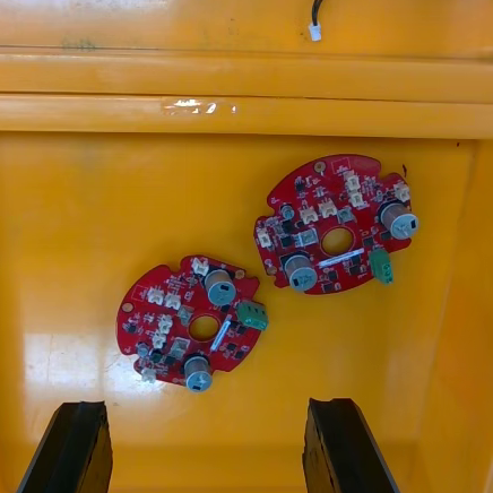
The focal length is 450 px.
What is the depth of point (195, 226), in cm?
26.4
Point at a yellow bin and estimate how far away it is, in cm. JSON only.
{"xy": [113, 71], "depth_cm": 17.8}
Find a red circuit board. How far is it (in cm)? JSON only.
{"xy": [318, 197], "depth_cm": 24.7}
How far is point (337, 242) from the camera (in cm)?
26.6
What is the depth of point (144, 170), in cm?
25.3
